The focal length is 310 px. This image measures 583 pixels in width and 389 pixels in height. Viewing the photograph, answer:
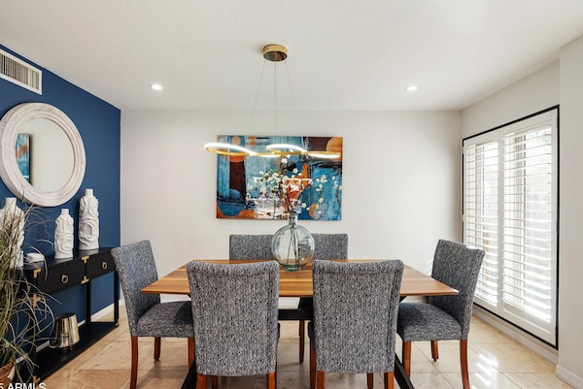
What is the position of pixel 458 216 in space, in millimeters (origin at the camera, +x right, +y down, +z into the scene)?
(2096, 283, 3941)

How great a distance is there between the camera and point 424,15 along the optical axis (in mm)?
1944

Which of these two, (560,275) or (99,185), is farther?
(99,185)

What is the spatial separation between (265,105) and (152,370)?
290 centimetres

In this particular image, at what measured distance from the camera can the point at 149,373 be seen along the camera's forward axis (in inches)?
93.1

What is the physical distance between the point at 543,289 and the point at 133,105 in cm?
454

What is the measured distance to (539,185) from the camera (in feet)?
8.81

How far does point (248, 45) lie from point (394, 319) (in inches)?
82.0

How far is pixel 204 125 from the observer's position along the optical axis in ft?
12.9

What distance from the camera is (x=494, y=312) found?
3.24 metres

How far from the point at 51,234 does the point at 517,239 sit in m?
4.27

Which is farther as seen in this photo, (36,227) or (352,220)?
(352,220)

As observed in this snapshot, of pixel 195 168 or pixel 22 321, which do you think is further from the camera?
pixel 195 168

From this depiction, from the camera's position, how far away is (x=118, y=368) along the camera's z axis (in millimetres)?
2449

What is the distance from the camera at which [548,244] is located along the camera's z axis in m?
2.58

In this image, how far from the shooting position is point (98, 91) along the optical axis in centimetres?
330

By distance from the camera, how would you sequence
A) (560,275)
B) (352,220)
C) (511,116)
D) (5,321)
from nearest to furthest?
1. (5,321)
2. (560,275)
3. (511,116)
4. (352,220)

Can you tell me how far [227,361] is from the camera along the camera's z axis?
168 cm

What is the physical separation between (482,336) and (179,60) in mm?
3784

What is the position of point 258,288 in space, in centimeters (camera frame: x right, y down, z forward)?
(-17, 50, 163)

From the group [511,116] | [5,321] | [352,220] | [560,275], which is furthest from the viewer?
[352,220]

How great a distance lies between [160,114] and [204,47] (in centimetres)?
190

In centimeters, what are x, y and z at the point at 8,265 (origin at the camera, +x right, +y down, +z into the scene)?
(-179, 45, 193)
